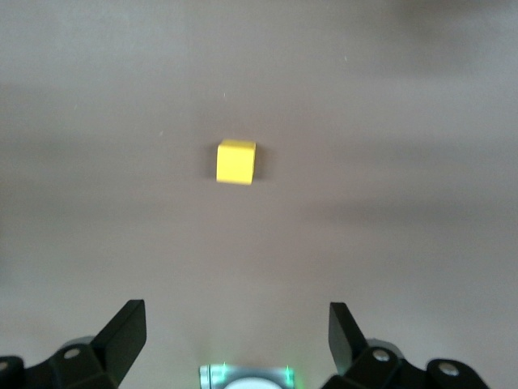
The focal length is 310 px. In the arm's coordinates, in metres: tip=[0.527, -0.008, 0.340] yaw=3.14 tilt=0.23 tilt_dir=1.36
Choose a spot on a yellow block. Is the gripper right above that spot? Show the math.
Yellow block: pixel (236, 154)
Where the gripper would land: (261, 161)
Gap right in the image ≈ -0.032 m
Gap up in the image ≈ 0.023 m
Image right, in the arm's axes = (cos(yaw), sin(yaw)) = (cos(3.14), sin(3.14)) = (-1.000, 0.002)
Image up, in the arm's axes = (-sin(yaw), cos(yaw)) = (-0.002, -1.000)
Move = gap right × image right + gap up × image up = -0.032 × (-1.000, 0.002) + 0.023 × (-0.002, -1.000) = (0.032, -0.023) m
Goal = tip + move = (0.527, -0.008) + (0.032, -0.023) = (0.559, -0.031) m
Distance to move = √(0.032² + (-0.023)²) = 0.039 m
Lined up (within 0.02 m)? 0.039 ≥ 0.02, so no
